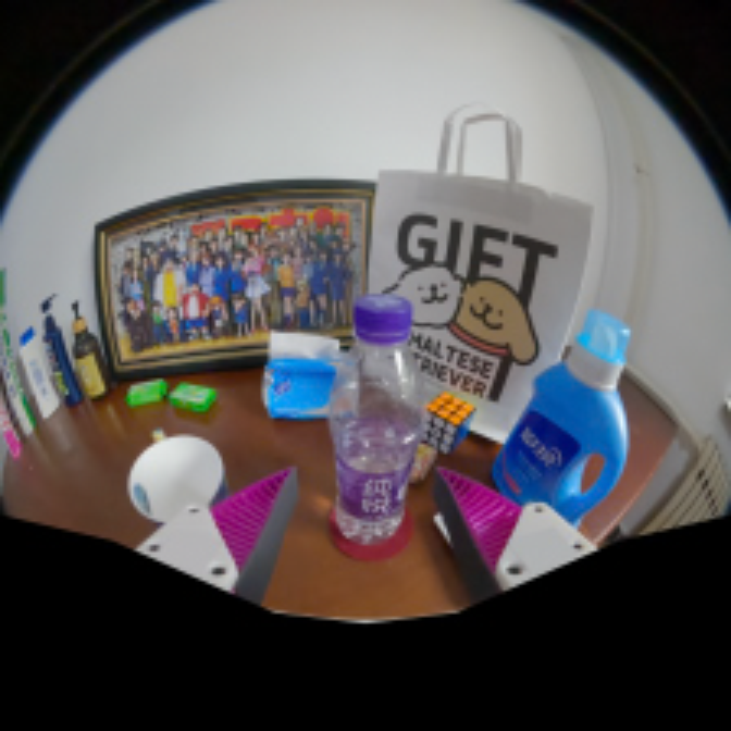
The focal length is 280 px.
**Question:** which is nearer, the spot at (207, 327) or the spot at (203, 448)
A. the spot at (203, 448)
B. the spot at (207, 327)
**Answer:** A

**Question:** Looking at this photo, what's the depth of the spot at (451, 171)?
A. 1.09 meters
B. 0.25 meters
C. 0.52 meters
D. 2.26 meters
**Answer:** C

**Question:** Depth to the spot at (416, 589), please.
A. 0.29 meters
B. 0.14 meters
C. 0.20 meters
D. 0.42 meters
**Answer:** C

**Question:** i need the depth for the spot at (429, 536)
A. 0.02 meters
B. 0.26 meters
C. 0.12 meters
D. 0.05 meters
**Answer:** B

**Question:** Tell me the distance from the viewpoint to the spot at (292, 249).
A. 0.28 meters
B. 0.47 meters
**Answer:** B

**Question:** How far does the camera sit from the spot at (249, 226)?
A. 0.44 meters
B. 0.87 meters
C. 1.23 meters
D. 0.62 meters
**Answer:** A

